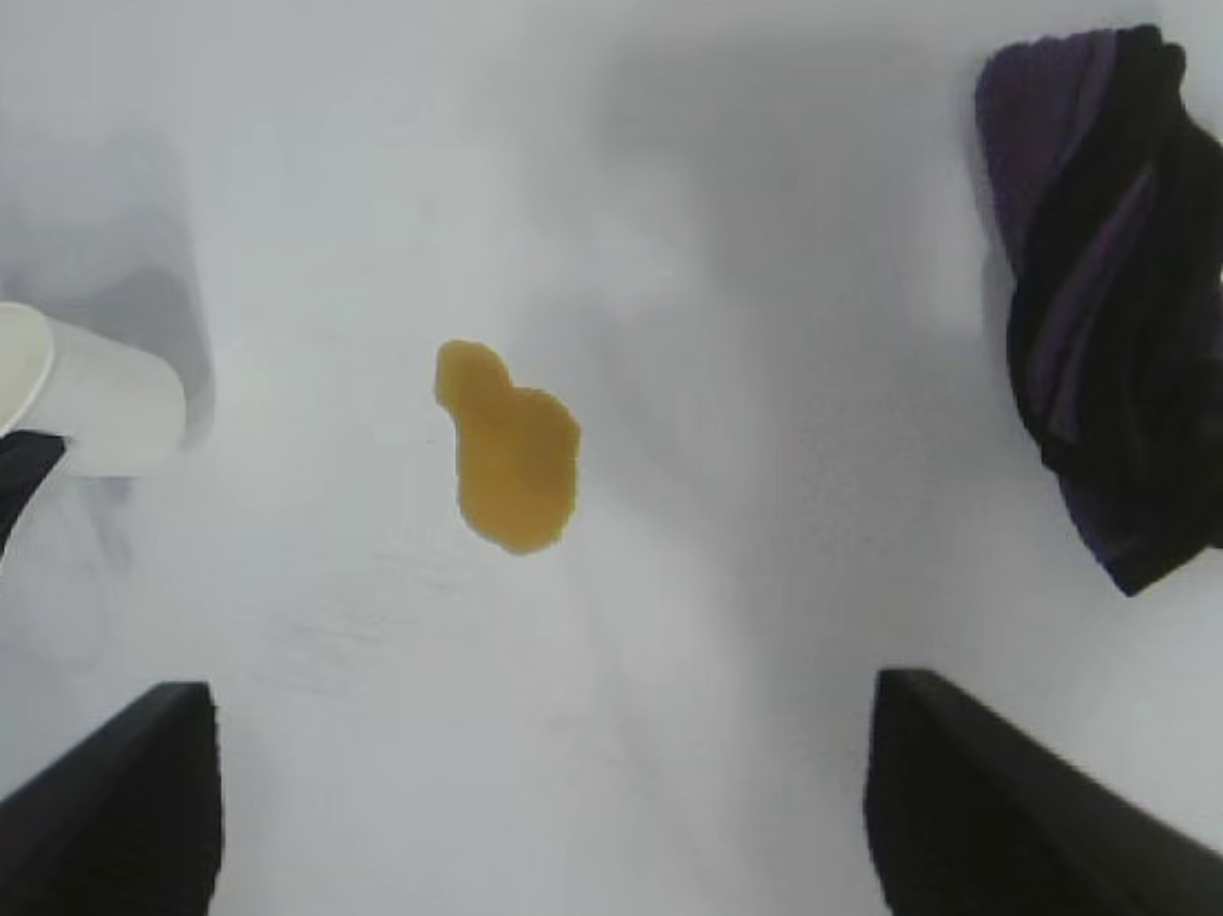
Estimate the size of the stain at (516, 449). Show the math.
True size ≈ 6.6 cm
Edges: (496, 354), (537, 549)
Size in pixels = √((537 − 496)² + (549 − 354)²) = 199 px
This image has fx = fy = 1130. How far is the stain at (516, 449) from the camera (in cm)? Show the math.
Distance = focal length × true size ÷ size in pixels = 1130 × 6.6 ÷ 199 = 37.5 cm
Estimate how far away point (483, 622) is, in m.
0.39
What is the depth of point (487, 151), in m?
0.37
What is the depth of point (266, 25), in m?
0.44
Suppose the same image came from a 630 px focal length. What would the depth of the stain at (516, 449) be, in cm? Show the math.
Distance = focal length × true size ÷ size in pixels = 630 × 6.6 ÷ 199 = 20.9 cm
